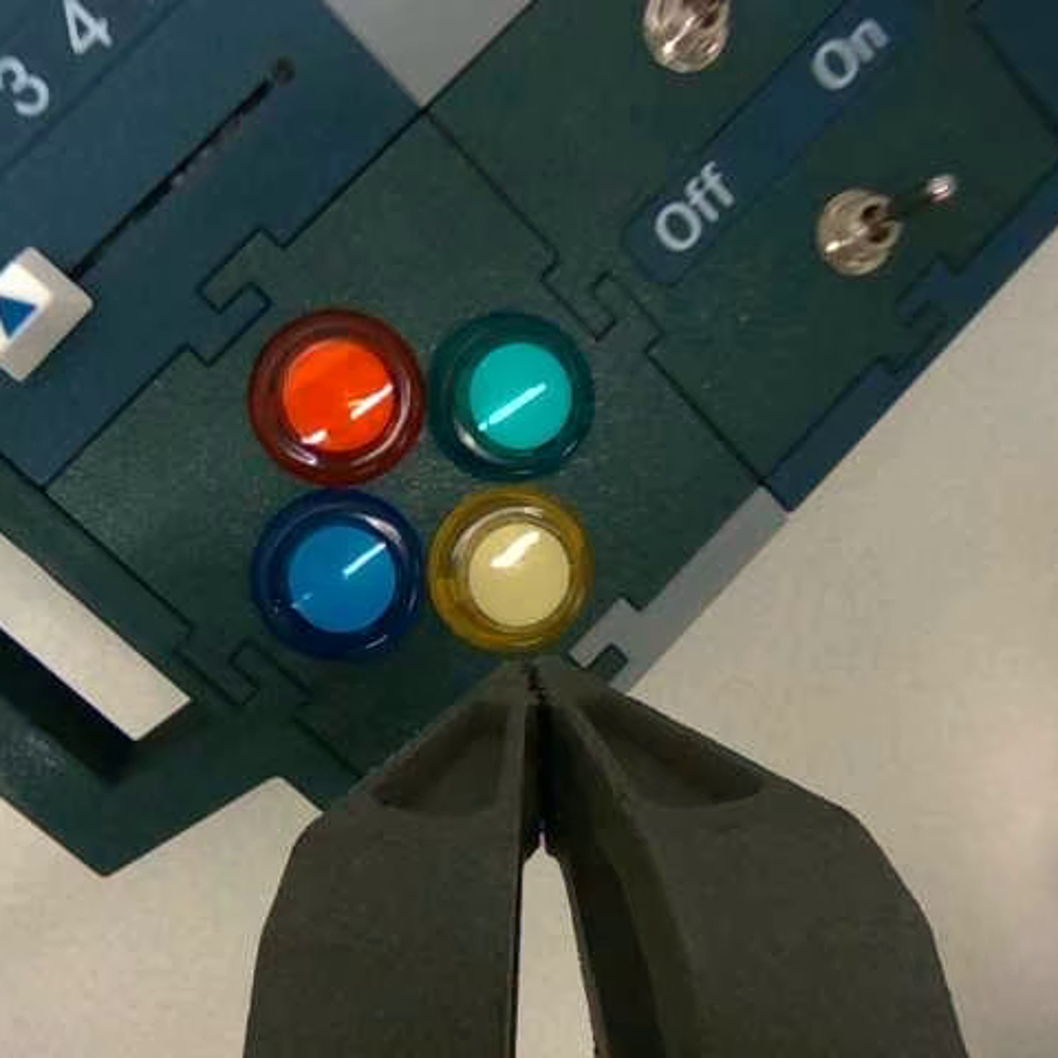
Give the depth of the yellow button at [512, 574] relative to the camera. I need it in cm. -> 18.1 centimetres
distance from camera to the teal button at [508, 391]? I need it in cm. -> 17.7 centimetres
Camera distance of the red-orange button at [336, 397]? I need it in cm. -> 17.2 centimetres
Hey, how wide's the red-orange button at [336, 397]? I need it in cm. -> 3.2 centimetres
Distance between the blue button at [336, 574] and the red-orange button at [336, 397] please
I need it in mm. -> 32 millimetres
